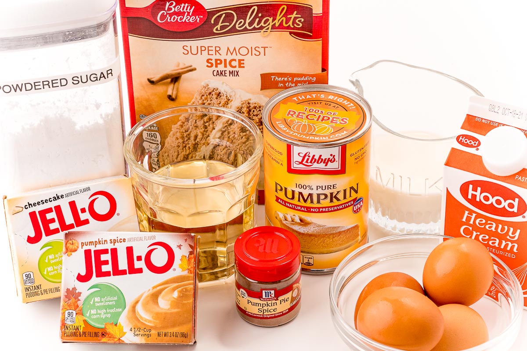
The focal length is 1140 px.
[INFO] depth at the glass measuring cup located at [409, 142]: 33.2 in
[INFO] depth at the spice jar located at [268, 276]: 30.1 in
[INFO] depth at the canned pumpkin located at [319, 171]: 31.0 in
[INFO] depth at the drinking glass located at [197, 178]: 32.7 in
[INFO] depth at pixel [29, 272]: 31.8 in
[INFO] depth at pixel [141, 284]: 30.6 in
